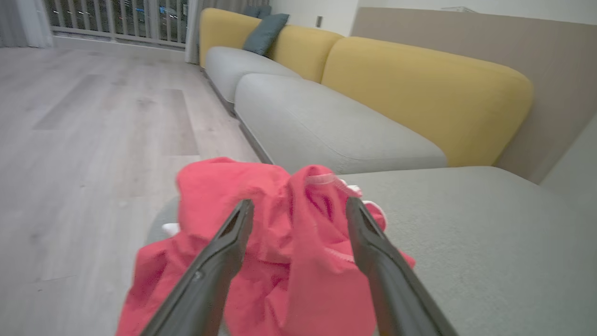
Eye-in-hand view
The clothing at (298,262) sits 15.3 cm from the camera.
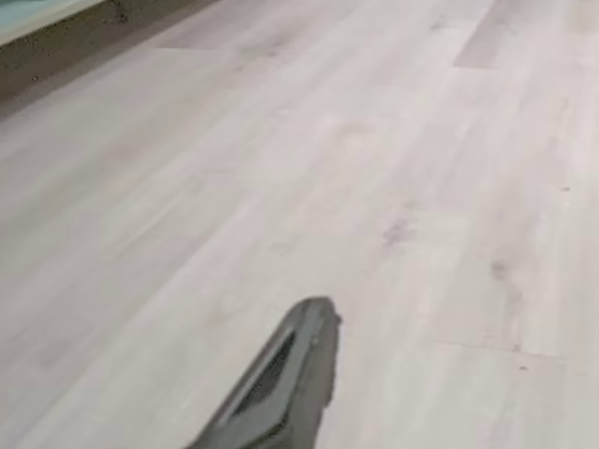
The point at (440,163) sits 125.4 cm from the camera.
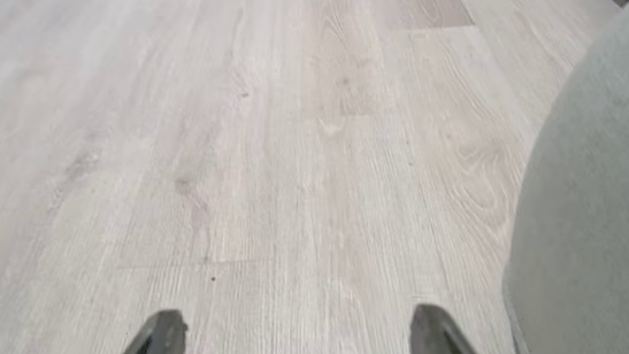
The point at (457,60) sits 103.0 cm from the camera.
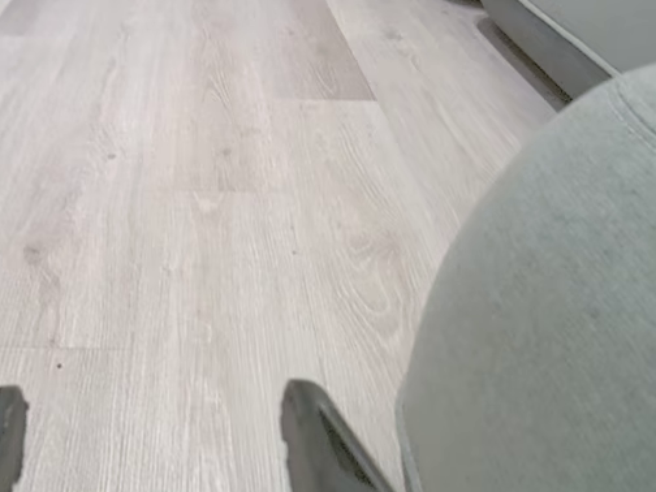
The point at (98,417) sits 53.8 cm from the camera.
